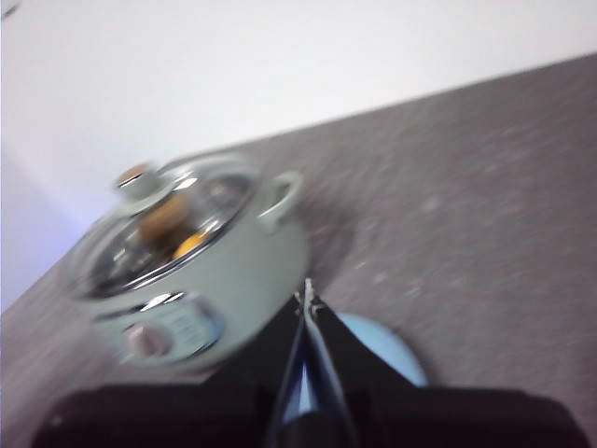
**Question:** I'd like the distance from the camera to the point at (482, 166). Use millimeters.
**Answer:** About 517 mm.

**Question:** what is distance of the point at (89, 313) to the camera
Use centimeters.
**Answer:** About 38.2 cm.

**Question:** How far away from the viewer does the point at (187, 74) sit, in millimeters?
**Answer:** About 897 mm.

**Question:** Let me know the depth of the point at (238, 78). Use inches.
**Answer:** About 34.0 in.

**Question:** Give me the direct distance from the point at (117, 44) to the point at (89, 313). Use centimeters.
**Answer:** About 72.3 cm.

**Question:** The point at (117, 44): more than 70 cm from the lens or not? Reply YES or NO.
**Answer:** YES.

